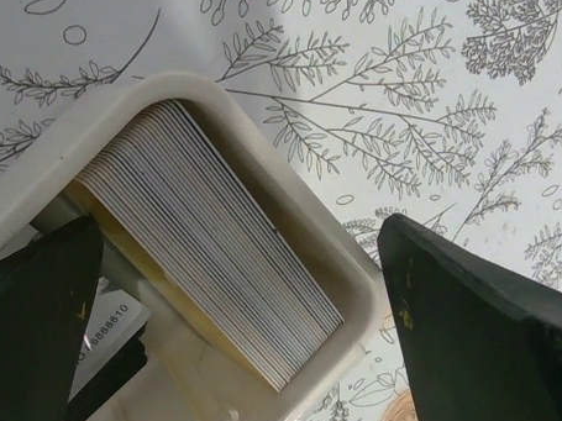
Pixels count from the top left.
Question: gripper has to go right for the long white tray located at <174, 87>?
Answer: No

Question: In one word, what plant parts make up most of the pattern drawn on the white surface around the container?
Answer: Leaves

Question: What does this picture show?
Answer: Two dark gripper fingers are over an off-white container holding a tightly packed row of thin, pale sheets or cards, with a few other items beside them.

